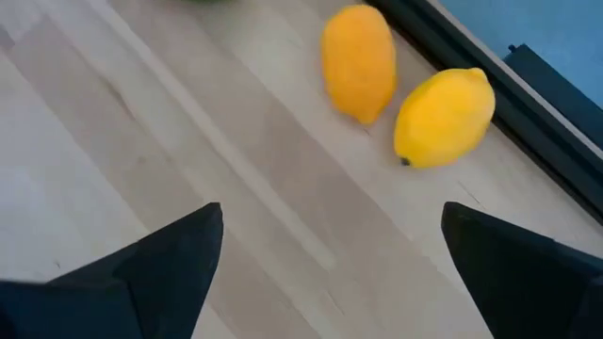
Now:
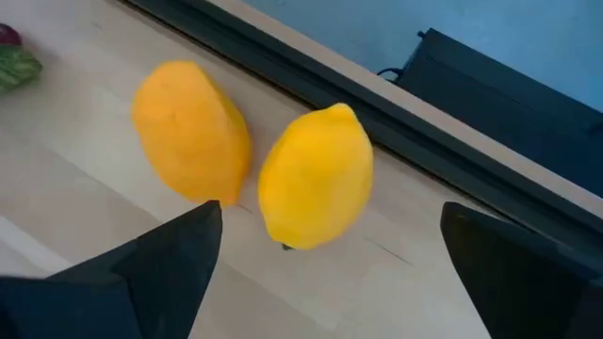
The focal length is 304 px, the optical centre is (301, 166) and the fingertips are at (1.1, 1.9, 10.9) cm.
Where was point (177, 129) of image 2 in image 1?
[358, 53]
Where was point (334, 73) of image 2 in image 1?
[473, 45]
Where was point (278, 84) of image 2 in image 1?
[424, 44]
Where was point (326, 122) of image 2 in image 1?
[468, 78]
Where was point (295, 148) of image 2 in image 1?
[440, 90]
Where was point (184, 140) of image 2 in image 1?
[360, 62]
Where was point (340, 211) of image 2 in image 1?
[459, 143]
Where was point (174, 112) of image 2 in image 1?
[359, 41]
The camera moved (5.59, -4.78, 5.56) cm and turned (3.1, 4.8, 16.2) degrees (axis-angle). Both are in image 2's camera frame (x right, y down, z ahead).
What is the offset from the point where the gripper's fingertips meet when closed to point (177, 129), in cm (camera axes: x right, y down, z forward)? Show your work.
In image 1: (358, 53)
Lens distortion: small
With the camera's turn undone = (358, 53) rotated by (-3.1, -4.8, -16.2) degrees = (301, 64)
Parallax in x = 301 - 177 = 124 px
Pixels from centre = 301 - 301 = 0 px
Depth = (focal length · move right - pixels from centre · move ahead) / parallax = (304 · 5.59 - 0 · 5.56) / 124 = (1699.36 - 0) / 124 = 1699.36 / 124 = 13.7 cm
Right of the camera = (x - centre x) · depth / focal length = (177 - 301) · 13.7 / 304 = -5.6 cm
Down from the camera = (y - centre y) · depth / focal length = (129 - 166) · 13.7 / 304 = -1.7 cm
Offset = (right, down, depth) - fingertips = (-5.6, -1.7, 13.7) - (1.1, 1.9, 10.9) = (-6.7, -3.6, 2.8) cm
Between the fingers? no
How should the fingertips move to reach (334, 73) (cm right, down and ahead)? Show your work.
In image 1: (473, 45)
Lens distortion: small
With the camera's turn undone = (473, 45) rotated by (-3.1, -4.8, -16.2) degrees = (402, 31)
Parallax in x = 402 - 334 = 68 px
Pixels from centre = 402 - 301 = 101 px
Depth = (focal length · move right - pixels from centre · move ahead) / parallax = (304 · 5.59 - 101 · 5.56) / 68 = (1699.36 - 561.56) / 68 = 1137.8 / 68 = 16.7 cm
Right of the camera = (x - centre x) · depth / focal length = (334 - 301) · 16.7 / 304 = 1.8 cm
Down from the camera = (y - centre y) · depth / focal length = (73 - 166) · 16.7 / 304 = -5.1 cm
Offset = (right, down, depth) - fingertips = (1.8, -5.1, 16.7) - (1.1, 1.9, 10.9) = (0.7, -7.0, 5.8) cm
Between the fingers? no
